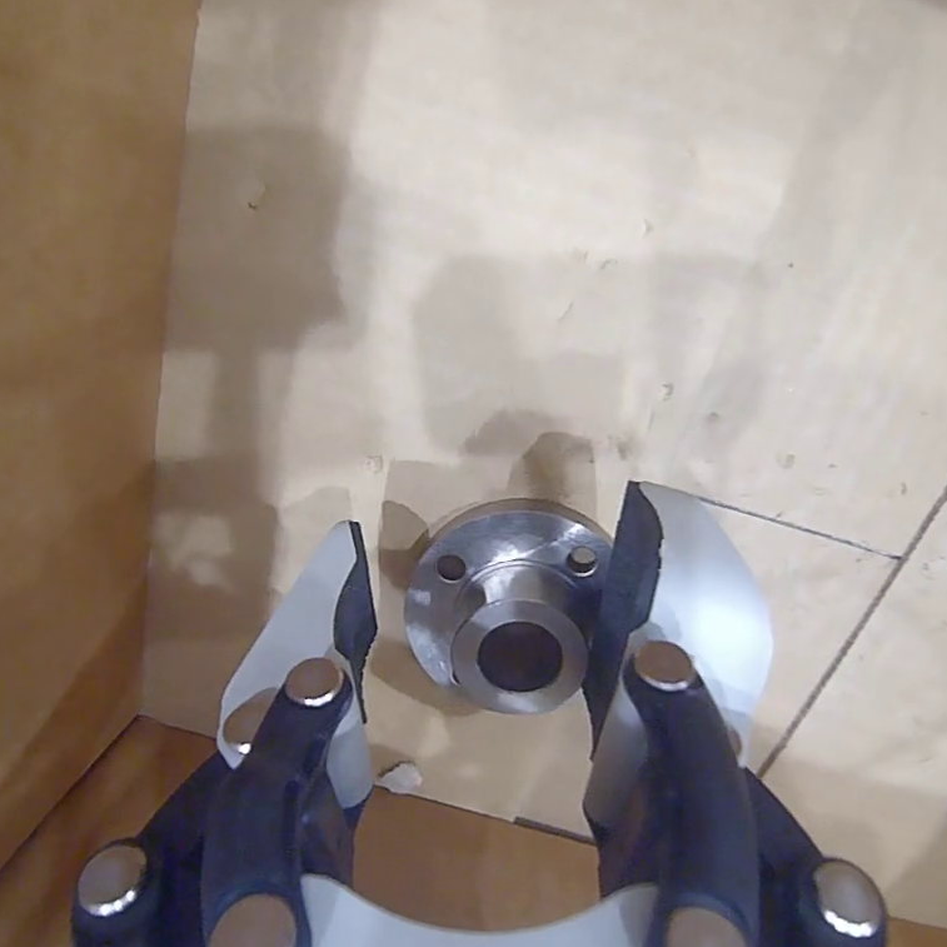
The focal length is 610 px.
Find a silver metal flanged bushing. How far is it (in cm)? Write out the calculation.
Location: (501, 602)
Edge pixels: (480, 706), (523, 499)
Apparent size = √((523 - 480)² + (706 - 499)²) = 211 px
True size ≈ 4.9 cm
Depth = focal length × true size / apparent size = 610 × 4.9 / 211 = 14.2 cm
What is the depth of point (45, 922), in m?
0.12
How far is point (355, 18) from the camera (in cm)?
10.4
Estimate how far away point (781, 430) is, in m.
0.13
